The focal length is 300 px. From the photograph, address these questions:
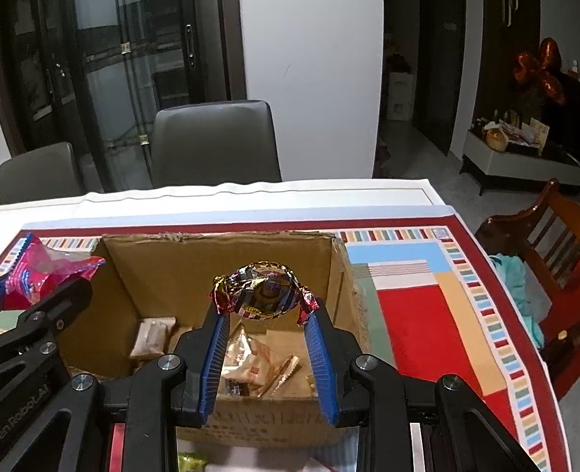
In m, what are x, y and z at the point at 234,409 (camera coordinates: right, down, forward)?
(-0.029, 0.098, 0.146)

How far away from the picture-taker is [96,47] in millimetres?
1024

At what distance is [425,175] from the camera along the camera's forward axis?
2163mm

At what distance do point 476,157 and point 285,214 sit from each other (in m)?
2.099

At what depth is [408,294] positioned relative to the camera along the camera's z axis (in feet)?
1.261

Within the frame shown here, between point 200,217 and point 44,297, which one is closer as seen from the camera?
point 44,297

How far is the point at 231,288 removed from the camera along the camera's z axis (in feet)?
0.362

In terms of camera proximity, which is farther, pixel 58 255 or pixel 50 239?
pixel 50 239

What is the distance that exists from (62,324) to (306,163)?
135.5 cm

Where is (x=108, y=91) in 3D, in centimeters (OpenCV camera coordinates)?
(-92.8, -74.4, 119.1)

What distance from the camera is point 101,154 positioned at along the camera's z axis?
4.563ft

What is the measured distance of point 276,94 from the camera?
1.171m

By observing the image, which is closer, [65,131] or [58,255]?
[58,255]

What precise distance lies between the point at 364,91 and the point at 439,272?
3.371ft

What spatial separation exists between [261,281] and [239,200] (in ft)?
1.564

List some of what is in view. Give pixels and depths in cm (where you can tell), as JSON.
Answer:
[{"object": "foil-wrapped candy", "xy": [260, 292], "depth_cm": 11.1}, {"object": "wooden chair", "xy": [566, 261]}, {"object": "box", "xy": [214, 265], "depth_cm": 27.2}]

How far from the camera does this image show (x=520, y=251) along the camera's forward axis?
2.050ft

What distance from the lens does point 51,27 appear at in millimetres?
897
